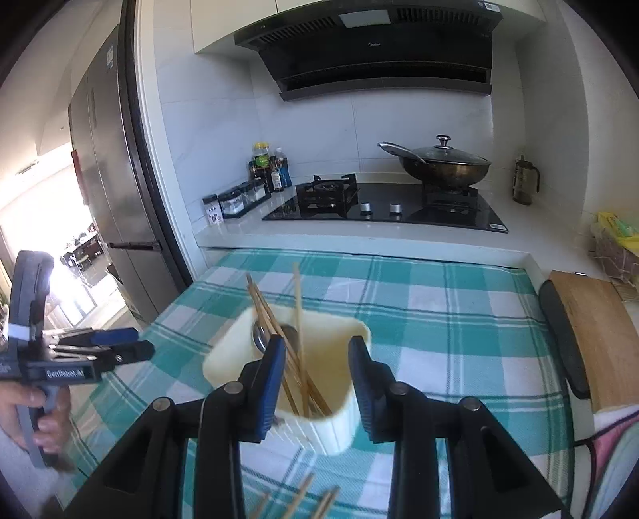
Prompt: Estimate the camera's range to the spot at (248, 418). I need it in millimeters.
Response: About 73 millimeters from the camera.

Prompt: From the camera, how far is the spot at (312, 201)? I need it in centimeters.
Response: That's 82.8 centimeters.

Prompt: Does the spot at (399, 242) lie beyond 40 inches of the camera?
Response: nope

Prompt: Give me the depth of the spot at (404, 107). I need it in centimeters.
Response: Around 79.9 centimeters.

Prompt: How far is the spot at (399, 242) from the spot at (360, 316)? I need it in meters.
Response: Looks like 0.225 meters.

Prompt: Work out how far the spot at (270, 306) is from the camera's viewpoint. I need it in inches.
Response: Maybe 12.1 inches.

